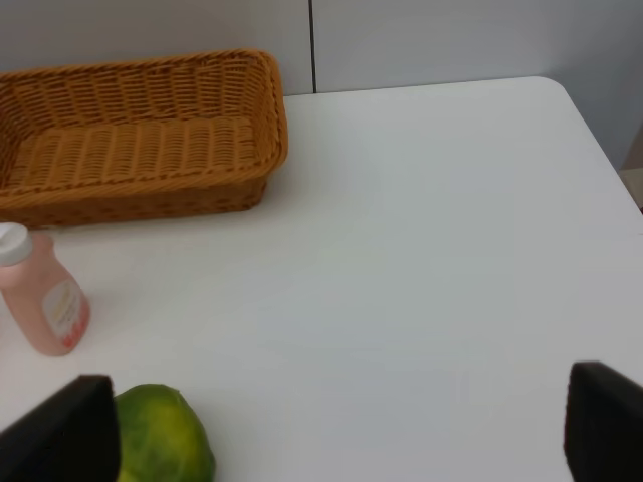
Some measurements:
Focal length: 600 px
**Which direction word would guide someone correctly about where the green fruit at pixel (162, 438) is relative to the pink white-capped bottle at pixel (41, 301), left or right?**
Right.

**With the camera turned upside down around its lens axis, which side of the green fruit at pixel (162, 438) would the pink white-capped bottle at pixel (41, 301) be on, left or right?**
Right.

**Scrolling through this picture from its upper end, which of the green fruit at pixel (162, 438) or the pink white-capped bottle at pixel (41, 301) do you come across first?**
The pink white-capped bottle.

